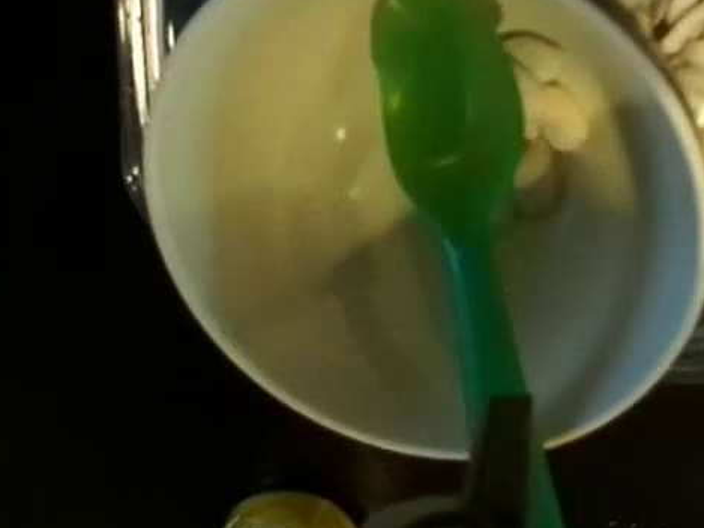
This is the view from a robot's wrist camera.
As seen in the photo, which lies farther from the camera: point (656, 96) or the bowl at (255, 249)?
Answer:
bowl at (255, 249)
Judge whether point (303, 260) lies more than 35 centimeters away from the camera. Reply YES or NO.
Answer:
NO.
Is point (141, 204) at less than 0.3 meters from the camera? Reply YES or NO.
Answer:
NO.
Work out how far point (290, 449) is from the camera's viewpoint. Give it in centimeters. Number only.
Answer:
45.7
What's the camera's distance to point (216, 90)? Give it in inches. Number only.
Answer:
9.1
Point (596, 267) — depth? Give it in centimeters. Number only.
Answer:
24.5
